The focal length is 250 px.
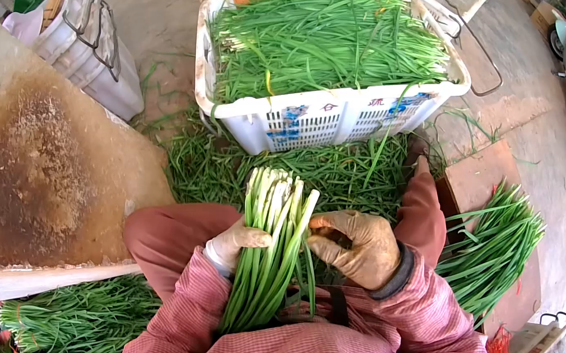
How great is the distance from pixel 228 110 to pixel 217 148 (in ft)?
1.28

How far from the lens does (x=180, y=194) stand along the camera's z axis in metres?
0.77

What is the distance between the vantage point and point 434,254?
41.1 centimetres

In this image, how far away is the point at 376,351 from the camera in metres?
0.21

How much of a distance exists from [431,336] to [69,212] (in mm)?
526

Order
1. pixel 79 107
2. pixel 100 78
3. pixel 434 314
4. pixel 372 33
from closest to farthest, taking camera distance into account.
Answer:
pixel 434 314
pixel 79 107
pixel 372 33
pixel 100 78

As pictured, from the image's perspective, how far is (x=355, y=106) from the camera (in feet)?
1.80

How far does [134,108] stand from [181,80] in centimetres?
22.8

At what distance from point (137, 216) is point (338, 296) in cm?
39.2

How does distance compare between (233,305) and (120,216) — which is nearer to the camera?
(233,305)

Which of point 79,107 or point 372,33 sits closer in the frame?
point 79,107

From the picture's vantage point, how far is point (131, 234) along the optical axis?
377 millimetres

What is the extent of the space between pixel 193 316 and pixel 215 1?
0.80 metres

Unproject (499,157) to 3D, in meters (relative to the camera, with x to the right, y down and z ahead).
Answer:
(0.622, -0.067, 0.521)

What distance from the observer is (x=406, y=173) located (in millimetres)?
752

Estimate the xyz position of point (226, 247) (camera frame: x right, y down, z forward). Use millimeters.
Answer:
(-70, 87, 297)

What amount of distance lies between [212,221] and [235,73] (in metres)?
0.37

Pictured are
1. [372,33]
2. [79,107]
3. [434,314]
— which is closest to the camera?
[434,314]

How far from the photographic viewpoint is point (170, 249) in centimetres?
38.6

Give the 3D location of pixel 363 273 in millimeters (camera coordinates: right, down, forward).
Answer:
(83, 98, 233)

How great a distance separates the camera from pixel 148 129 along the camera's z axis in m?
0.89

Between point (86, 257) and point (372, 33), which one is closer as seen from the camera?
point (86, 257)

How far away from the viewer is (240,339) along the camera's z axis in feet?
0.80
